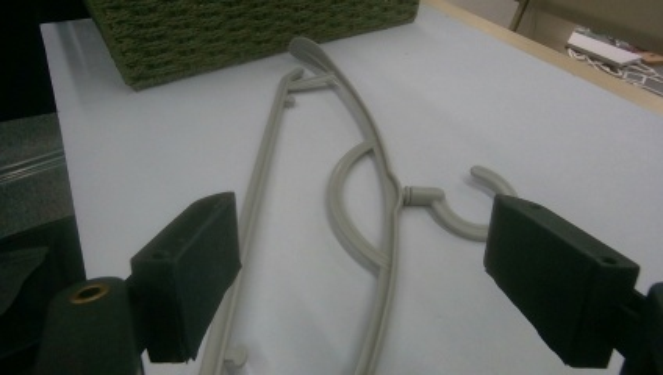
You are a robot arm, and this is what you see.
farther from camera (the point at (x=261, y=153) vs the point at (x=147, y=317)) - the point at (x=261, y=153)
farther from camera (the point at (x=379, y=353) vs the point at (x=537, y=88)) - the point at (x=537, y=88)
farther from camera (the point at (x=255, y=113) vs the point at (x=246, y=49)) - the point at (x=246, y=49)
